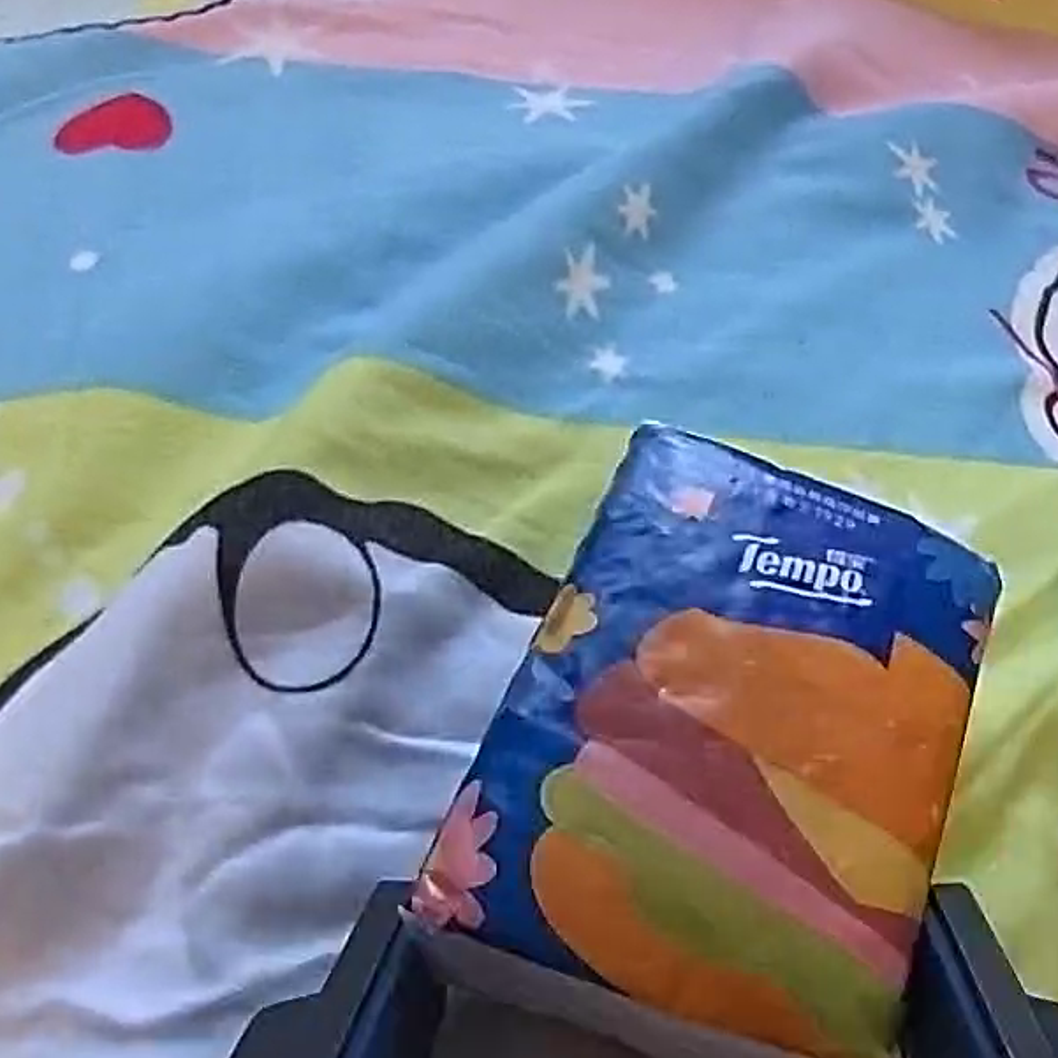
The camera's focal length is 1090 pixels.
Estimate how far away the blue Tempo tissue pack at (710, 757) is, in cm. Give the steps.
True span ≈ 4.7 cm
Edges: (509, 684), (941, 841)
Apparent span = √((941 − 509)² + (841 − 684)²) = 460 px
Depth = focal length × true span ÷ apparent span = 1090 × 4.7 ÷ 460 = 11.1 cm
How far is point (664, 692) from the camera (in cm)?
11.1
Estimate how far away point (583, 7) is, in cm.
25.3
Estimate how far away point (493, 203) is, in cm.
18.9
